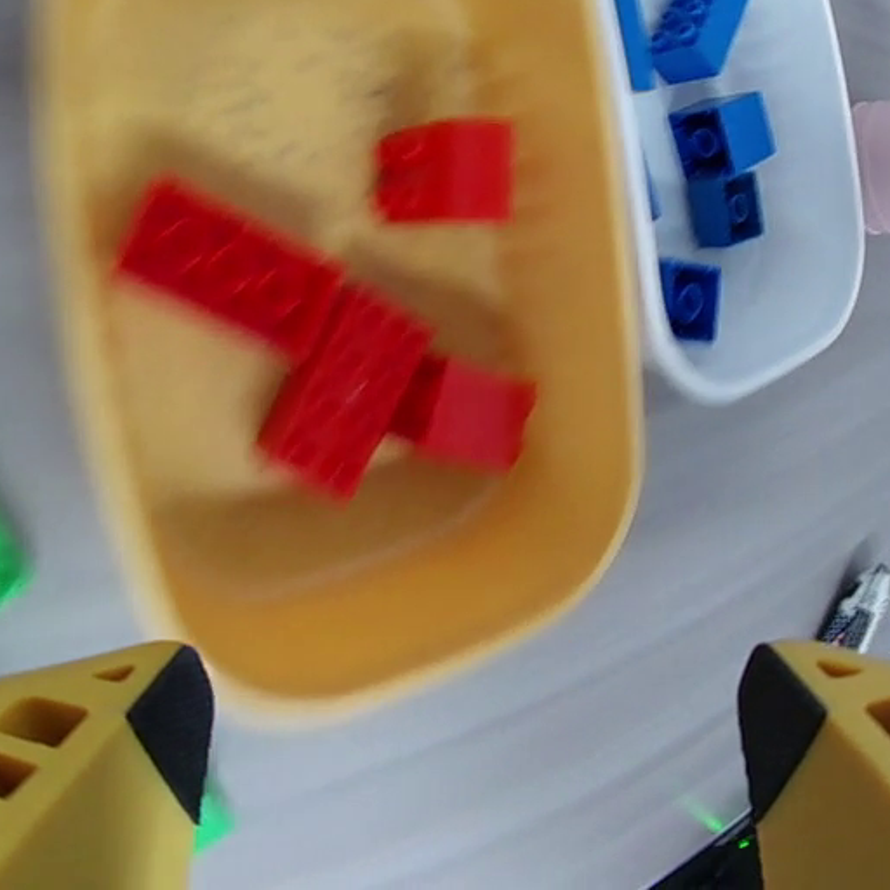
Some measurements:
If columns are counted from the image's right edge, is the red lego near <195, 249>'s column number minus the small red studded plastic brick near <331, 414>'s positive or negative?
positive
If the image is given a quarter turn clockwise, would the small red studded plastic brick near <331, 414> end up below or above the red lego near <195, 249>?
below
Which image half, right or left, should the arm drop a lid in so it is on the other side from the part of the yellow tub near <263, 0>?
right
